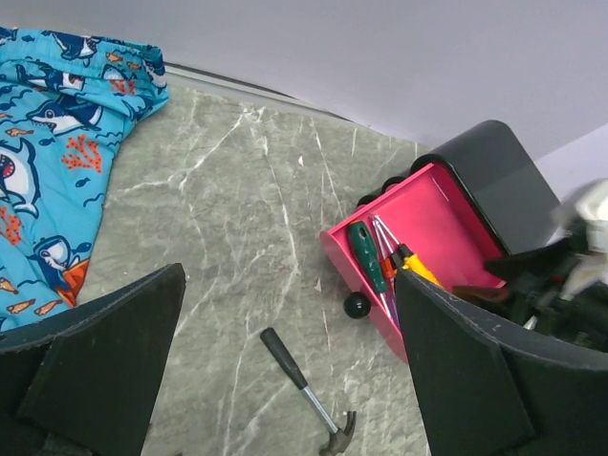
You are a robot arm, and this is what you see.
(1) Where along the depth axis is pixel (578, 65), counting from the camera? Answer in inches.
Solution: The camera is 23.6 inches from pixel (578, 65).
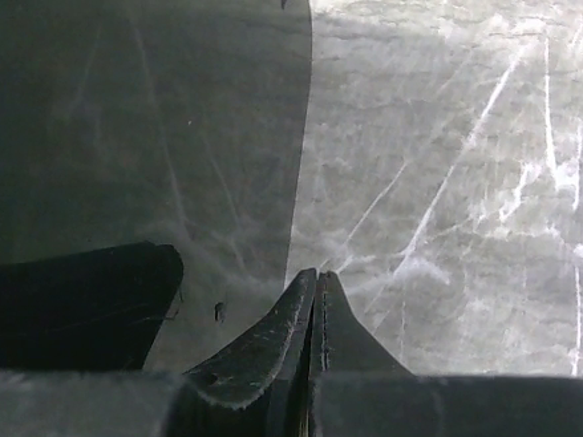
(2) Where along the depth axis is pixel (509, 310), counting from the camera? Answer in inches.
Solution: The camera is 8.4 inches from pixel (509, 310).
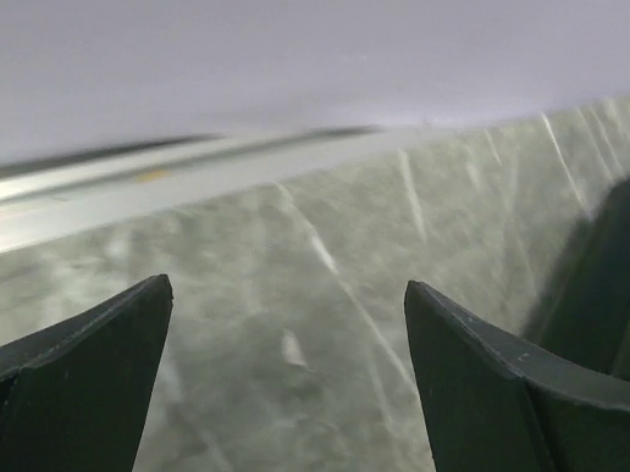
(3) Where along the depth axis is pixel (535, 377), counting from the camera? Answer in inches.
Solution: The camera is 3.0 inches from pixel (535, 377).
